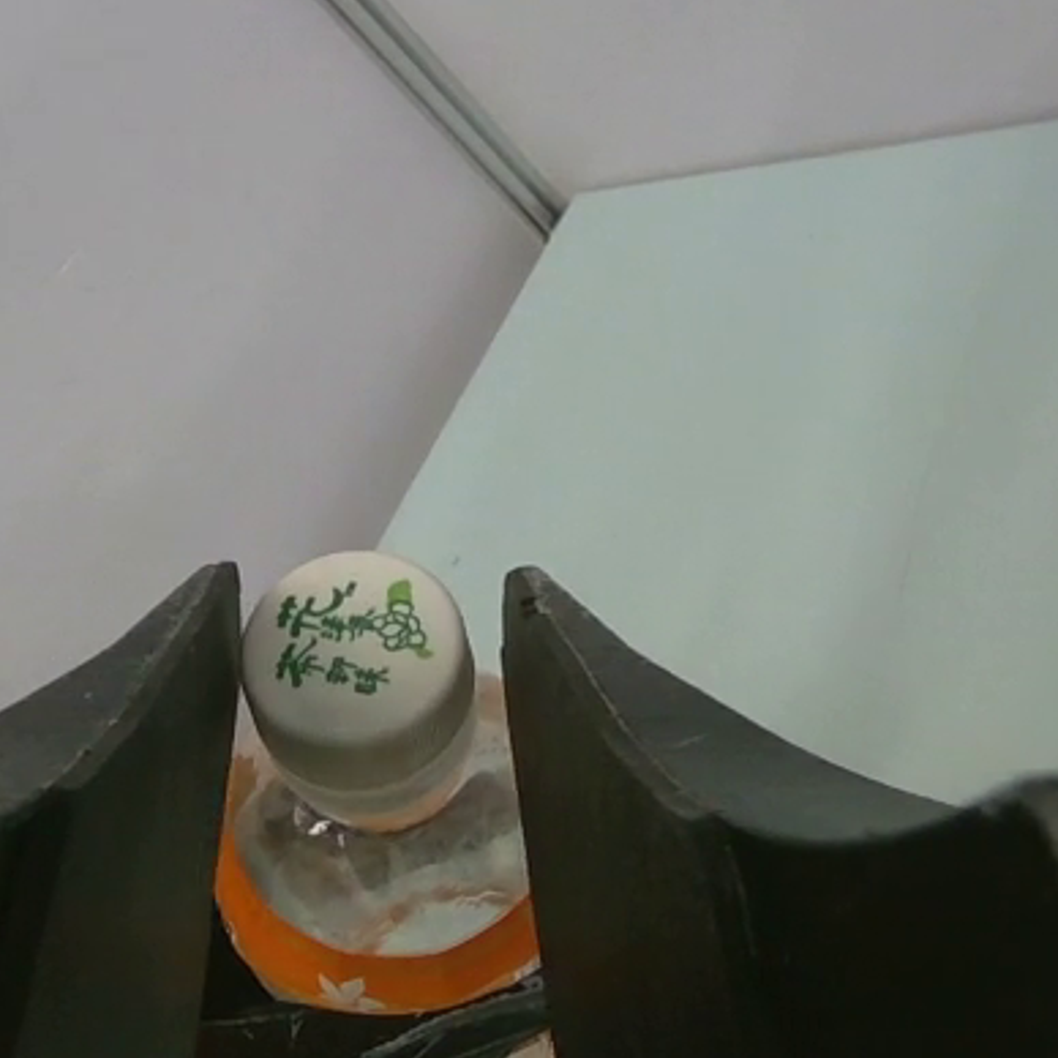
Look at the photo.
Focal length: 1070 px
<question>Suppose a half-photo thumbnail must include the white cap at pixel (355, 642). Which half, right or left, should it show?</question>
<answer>left</answer>
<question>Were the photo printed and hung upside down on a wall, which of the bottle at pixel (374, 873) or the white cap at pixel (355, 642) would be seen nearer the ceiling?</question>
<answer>the bottle</answer>
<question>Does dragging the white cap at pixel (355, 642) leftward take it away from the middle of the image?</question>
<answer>yes</answer>
